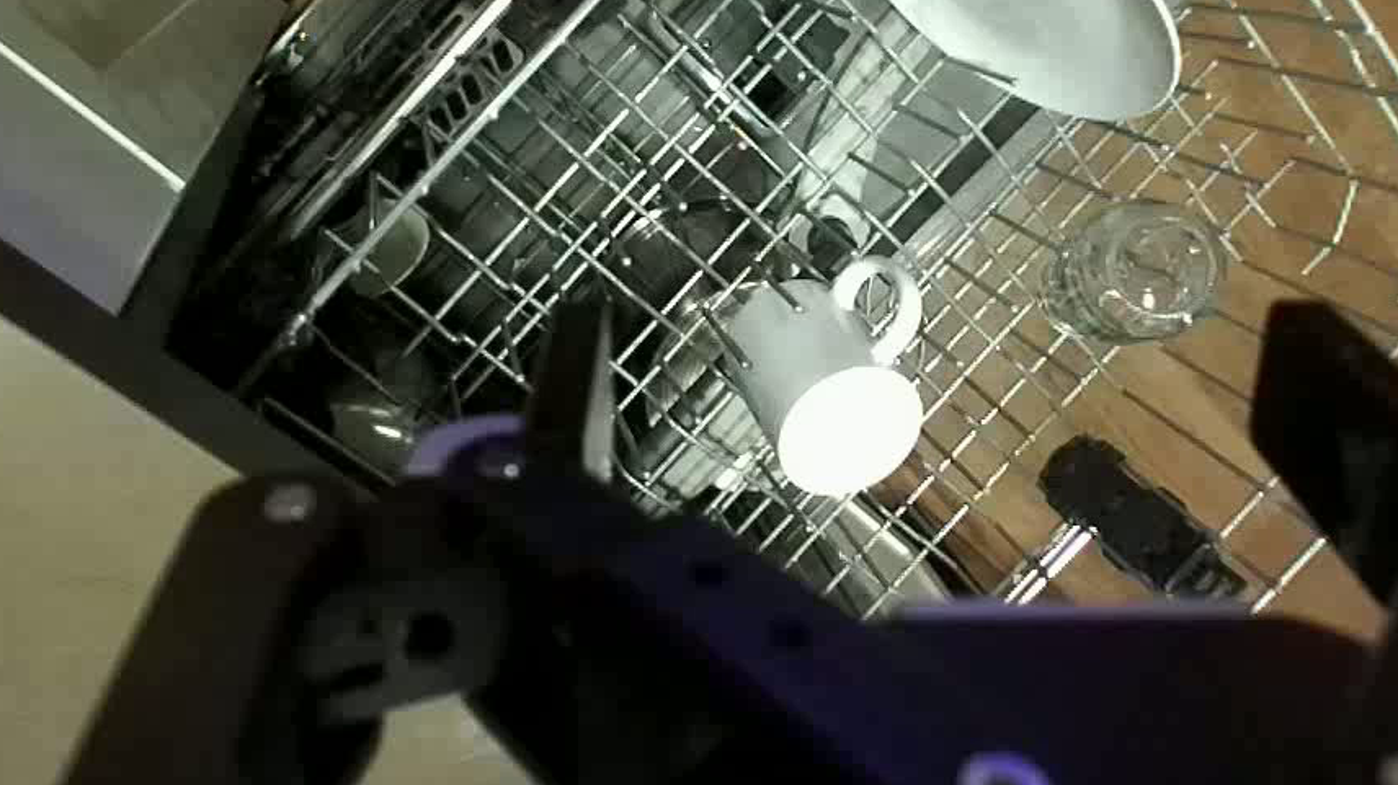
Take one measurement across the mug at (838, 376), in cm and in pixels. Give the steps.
Actual size ≈ 12.1 cm
Edges: (810, 279), (870, 484)
Size in pixels = √((870 - 810)² + (484 - 279)²) = 214 px
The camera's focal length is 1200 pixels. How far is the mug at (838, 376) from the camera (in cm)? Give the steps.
Distance = focal length · actual size / size in pixels = 1200 · 12.1 / 214 = 67.9 cm
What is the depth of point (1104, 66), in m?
0.619
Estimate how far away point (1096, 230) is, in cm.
64.4
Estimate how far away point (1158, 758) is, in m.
0.082
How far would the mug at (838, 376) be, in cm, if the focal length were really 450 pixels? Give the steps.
Distance = focal length · actual size / size in pixels = 450 · 12.1 / 214 = 25.4 cm
